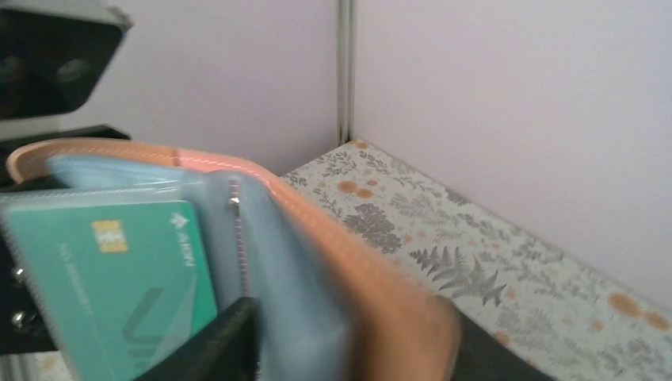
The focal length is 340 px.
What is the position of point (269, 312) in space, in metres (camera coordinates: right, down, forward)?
(-0.017, 0.030, 0.087)

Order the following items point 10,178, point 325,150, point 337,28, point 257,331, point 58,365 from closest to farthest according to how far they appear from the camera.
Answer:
point 257,331 → point 10,178 → point 58,365 → point 337,28 → point 325,150

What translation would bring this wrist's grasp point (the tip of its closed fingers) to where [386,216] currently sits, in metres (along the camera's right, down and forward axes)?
(0.091, 0.009, 0.555)

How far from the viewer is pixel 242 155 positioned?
69.6 centimetres

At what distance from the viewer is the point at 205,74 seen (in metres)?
0.561

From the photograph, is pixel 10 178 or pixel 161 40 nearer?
pixel 10 178

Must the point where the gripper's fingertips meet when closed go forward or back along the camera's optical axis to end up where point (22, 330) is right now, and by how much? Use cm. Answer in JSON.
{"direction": "forward", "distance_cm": 2.3}

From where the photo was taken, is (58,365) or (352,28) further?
(352,28)

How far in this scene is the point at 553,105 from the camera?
0.491 meters

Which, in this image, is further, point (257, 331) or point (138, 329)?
point (138, 329)

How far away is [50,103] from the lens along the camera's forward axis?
4.15 inches

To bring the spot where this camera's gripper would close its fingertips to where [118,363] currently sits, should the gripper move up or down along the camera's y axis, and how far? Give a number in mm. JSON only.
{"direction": "down", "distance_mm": 23}

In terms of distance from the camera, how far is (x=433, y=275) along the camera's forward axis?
54.9cm

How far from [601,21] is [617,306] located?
1.318 feet

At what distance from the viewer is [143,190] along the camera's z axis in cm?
9.7

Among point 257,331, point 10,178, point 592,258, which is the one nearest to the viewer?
point 257,331

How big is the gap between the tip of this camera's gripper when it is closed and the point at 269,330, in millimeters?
21

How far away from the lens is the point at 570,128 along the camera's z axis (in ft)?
1.603

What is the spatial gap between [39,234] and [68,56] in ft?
0.178

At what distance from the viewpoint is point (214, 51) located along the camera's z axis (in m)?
0.554

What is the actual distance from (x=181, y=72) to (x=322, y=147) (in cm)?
38.6

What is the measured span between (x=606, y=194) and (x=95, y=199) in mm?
608

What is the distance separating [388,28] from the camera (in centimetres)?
64.4

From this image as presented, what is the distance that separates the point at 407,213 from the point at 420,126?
184 millimetres

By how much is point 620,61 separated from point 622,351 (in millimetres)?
379

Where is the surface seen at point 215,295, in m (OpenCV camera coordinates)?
(-0.038, 0.032, 0.105)

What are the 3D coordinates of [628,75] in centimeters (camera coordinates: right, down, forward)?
(35.7, -14.4, 41.3)
